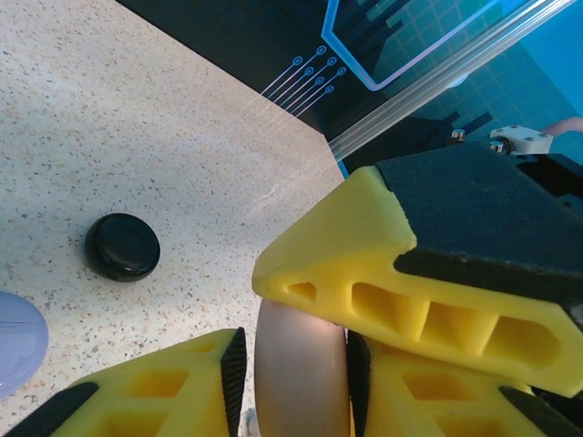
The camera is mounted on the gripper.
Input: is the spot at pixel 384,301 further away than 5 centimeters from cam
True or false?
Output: True.
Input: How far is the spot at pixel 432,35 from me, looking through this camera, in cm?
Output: 64.5 centimeters.
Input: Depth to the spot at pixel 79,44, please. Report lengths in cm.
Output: 32.3 centimeters.
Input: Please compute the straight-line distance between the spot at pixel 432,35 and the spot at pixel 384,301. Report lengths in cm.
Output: 71.5 centimeters.
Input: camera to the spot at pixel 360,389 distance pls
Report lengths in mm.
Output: 70 millimeters.
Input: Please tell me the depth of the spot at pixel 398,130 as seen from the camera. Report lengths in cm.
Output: 78.6 centimeters.
